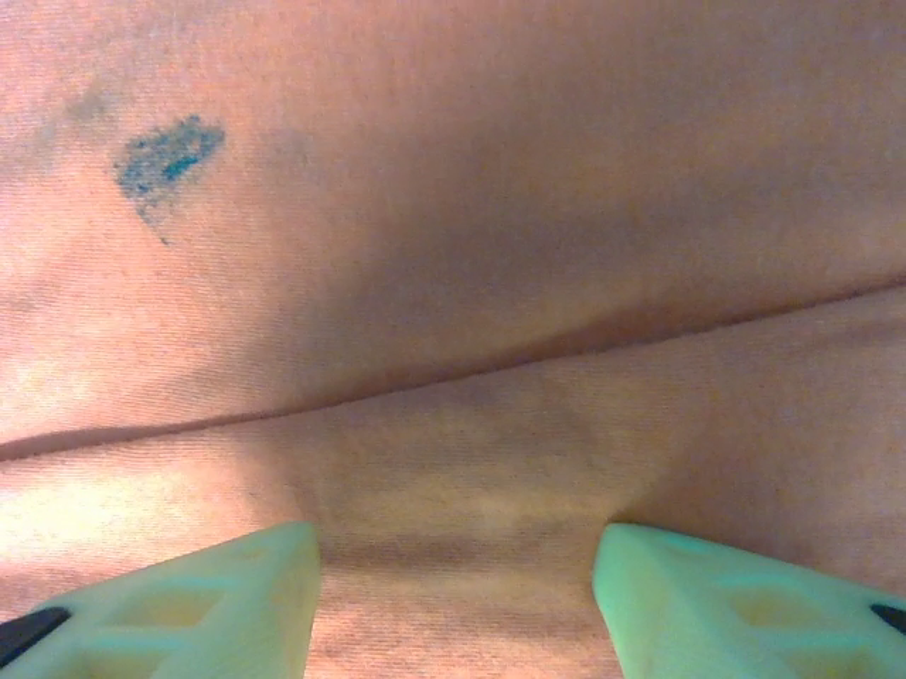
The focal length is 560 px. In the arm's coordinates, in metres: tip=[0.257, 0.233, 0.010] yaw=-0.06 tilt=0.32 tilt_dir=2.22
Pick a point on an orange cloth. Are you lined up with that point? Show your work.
Orange cloth: at (467, 426)
Going straight down, the gripper lands at: (463, 550)
Offset right in the picture ≈ 0.002 m
Offset up in the picture ≈ 0.023 m
Picture right, in the arm's axes = (cos(yaw), sin(yaw)) = (cos(-0.06), sin(-0.06)) = (0.998, -0.060)
Picture up, in the arm's axes = (-sin(yaw), cos(yaw)) = (0.060, 0.998)
Move = offset right × picture right + offset up × picture up = 0.002 × (0.998, -0.060) + 0.023 × (0.060, 0.998) = (0.003, 0.023) m
Goal = tip + move = (0.257, 0.233) + (0.003, 0.023) = (0.260, 0.256) m
Length of the move = √(0.003² + 0.023²) = 0.023 m
Lined up (within 0.02 m)? 0.023 ≥ 0.02, so no
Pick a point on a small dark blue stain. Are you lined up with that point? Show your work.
Small dark blue stain: at (167, 157)
Going straight down, the gripper lands at: (463, 550)
Offset right in the picture ≈ -0.048 m
Offset up in the picture ≈ 0.065 m
Picture right, in the arm's axes = (cos(yaw), sin(yaw)) = (cos(-0.06), sin(-0.06)) = (0.998, -0.060)
Picture up, in the arm's axes = (-sin(yaw), cos(yaw)) = (0.060, 0.998)
Move = offset right × picture right + offset up × picture up = -0.048 × (0.998, -0.060) + 0.065 × (0.060, 0.998) = (-0.044, 0.068) m
Goal = tip + move = (0.257, 0.233) + (-0.044, 0.068) = (0.213, 0.301) m
Length of the move = √((-0.044)² + 0.068²) = 0.081 m
Lined up (within 0.02 m)? 0.081 ≥ 0.02, so no
